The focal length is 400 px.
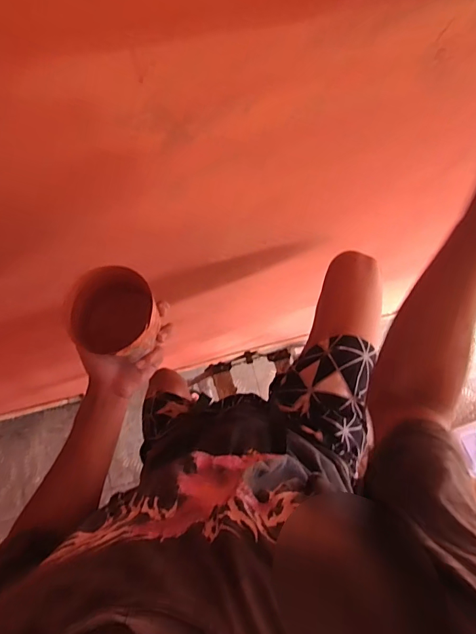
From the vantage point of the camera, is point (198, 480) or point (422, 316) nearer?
point (422, 316)

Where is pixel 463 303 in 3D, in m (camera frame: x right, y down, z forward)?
(0.202, -0.013, 0.345)

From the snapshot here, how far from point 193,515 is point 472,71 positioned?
0.519 m

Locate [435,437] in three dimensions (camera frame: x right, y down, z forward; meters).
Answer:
(0.165, 0.098, 0.333)

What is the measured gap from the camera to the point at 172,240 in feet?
2.110

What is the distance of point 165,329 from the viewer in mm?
513

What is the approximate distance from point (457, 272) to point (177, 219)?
387 millimetres

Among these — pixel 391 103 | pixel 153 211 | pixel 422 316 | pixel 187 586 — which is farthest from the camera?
pixel 153 211

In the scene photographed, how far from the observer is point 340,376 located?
64.0 cm

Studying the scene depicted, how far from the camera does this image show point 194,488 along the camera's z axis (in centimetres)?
40.9

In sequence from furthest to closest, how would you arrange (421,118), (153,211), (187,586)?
(153,211)
(421,118)
(187,586)

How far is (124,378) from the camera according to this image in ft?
1.737

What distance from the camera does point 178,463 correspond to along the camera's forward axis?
0.468m

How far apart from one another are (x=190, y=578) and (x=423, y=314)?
0.274m

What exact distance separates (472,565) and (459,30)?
42.1cm

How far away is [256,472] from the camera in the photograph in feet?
1.400

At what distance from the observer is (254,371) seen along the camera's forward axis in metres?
1.329

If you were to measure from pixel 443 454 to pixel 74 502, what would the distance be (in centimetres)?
40.0

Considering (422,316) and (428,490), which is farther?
(422,316)

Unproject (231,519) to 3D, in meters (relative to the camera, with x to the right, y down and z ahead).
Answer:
(-0.003, 0.149, 0.314)

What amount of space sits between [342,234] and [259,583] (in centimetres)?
66.5

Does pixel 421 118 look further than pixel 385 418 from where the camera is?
Yes

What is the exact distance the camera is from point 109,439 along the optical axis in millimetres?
522
